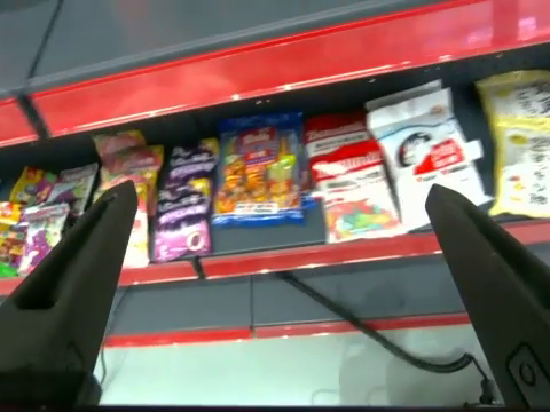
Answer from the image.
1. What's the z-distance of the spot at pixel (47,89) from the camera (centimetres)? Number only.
31.2
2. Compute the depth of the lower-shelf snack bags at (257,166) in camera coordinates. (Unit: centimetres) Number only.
69.9
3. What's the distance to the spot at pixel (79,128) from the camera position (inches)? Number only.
12.9
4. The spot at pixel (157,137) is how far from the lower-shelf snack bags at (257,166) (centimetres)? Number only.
25.9
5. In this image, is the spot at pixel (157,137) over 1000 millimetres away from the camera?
No.
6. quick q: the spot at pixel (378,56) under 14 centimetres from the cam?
No.
